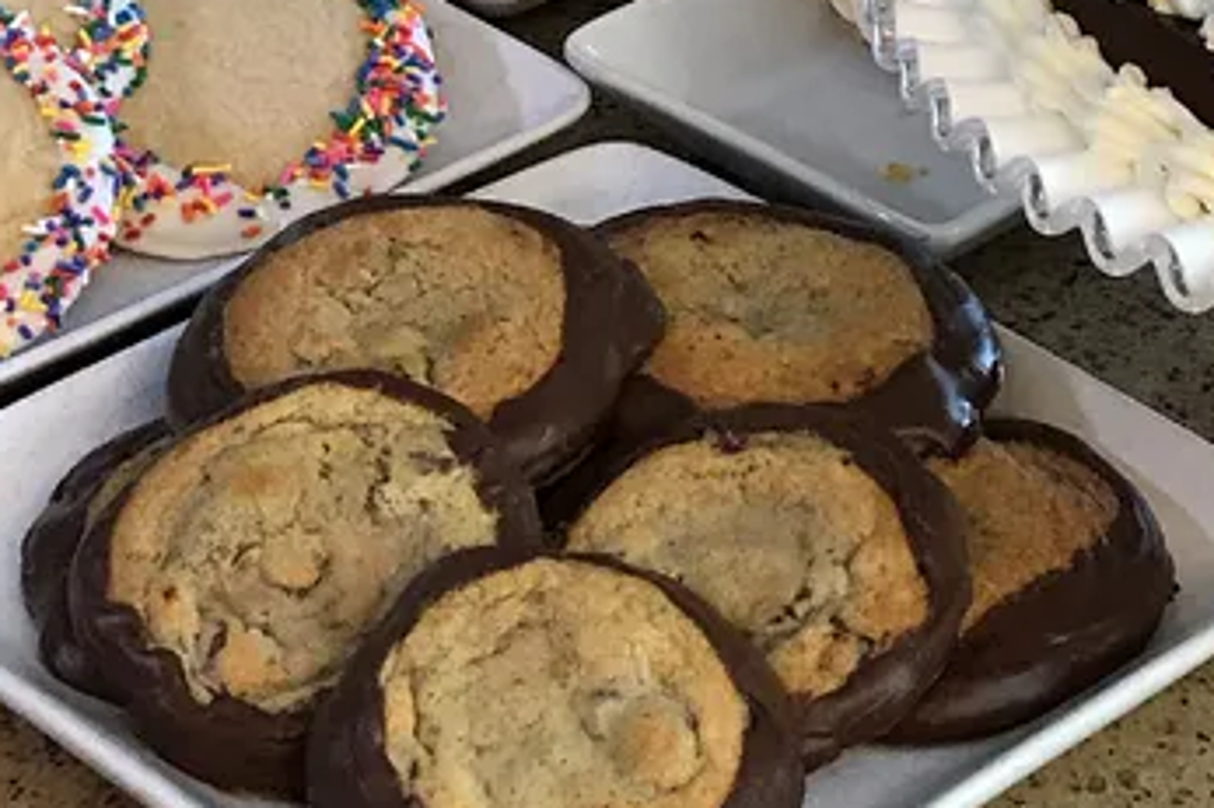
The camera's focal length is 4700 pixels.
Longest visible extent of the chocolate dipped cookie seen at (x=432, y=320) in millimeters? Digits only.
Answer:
103
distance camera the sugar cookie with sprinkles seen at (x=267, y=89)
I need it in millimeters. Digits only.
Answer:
1164
